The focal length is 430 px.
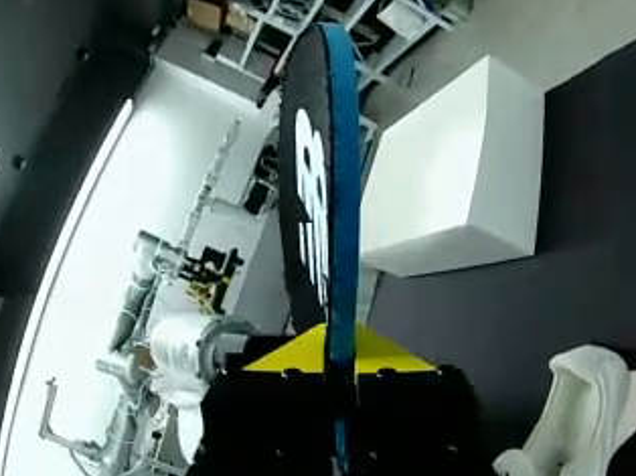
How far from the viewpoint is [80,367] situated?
4100 mm

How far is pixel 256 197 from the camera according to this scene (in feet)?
13.34

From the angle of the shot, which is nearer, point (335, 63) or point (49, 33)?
point (335, 63)

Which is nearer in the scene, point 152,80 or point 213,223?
point 213,223

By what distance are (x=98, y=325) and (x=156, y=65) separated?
317.8 cm

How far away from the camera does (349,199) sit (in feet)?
0.29

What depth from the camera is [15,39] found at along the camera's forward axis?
8.776ft

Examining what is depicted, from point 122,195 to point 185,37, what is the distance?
2.13m

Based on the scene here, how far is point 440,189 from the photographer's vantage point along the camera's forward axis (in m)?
0.62

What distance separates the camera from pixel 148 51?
15.115 ft

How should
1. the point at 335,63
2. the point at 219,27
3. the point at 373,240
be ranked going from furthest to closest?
the point at 219,27
the point at 373,240
the point at 335,63

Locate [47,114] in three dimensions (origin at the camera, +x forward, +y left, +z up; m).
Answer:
(4.047, 3.151, 1.282)

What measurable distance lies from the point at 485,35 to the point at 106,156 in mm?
4103

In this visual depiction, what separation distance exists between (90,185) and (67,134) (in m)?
0.68

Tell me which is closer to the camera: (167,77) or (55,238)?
(55,238)

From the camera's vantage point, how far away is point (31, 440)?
3696 millimetres

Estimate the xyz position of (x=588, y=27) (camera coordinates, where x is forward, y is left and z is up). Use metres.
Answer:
(1.569, -1.316, 0.975)

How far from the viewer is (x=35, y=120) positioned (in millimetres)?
3820

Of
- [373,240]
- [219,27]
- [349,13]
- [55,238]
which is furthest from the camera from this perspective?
[219,27]

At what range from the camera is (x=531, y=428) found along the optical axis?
456 mm

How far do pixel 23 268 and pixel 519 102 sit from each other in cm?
503.2

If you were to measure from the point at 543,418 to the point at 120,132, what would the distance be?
5.08 metres

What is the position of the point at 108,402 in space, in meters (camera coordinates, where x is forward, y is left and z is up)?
(4.117, 2.326, -1.909)
